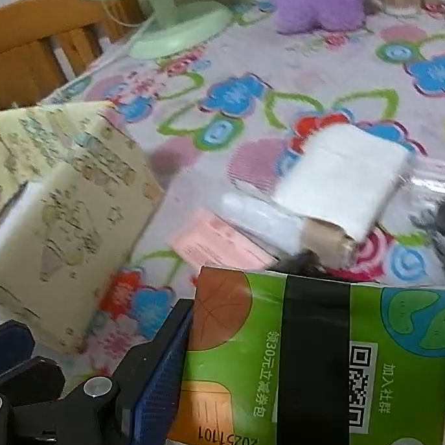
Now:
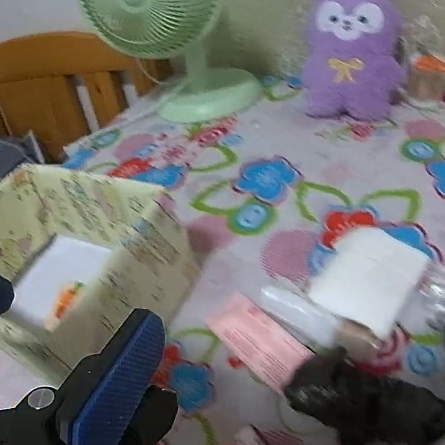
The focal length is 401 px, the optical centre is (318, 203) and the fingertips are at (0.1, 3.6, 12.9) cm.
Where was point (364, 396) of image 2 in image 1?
[333, 304]
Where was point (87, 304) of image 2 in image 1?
[27, 225]
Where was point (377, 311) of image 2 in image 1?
[349, 208]
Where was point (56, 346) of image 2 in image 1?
out of view
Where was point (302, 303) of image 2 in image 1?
[265, 207]
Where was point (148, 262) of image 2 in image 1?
[97, 180]
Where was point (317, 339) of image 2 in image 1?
[281, 244]
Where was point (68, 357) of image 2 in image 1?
[12, 286]
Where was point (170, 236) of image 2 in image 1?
[120, 151]
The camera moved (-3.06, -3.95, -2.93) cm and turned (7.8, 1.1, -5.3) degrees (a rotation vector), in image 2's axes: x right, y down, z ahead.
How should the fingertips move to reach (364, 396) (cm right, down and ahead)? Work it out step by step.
Same point in image 1: (333, 304)
Lens distortion: too large to triangulate
Estimated depth ~ 22.7 cm
Right of the camera ~ 2.9 cm
Down from the camera ~ 12.0 cm
From the fingertips = (right, down, depth) - fingertips = (2.9, 12.0, 22.7) - (0.1, 3.6, 12.9) = (2.8, 8.4, 9.8) cm
If I closed now, would that point be between the fingertips? no
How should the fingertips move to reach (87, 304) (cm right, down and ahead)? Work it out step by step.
Same point in image 1: (27, 225)
Lens distortion: too large to triangulate
Estimated depth ~ 20.8 cm
Right of the camera ~ -14.0 cm
Down from the camera ~ 6.2 cm
From the fingertips = (right, down, depth) - fingertips = (-14.0, 6.2, 20.8) - (0.1, 3.6, 12.9) = (-14.1, 2.6, 7.9) cm
If I closed now, would that point be between the fingertips? no
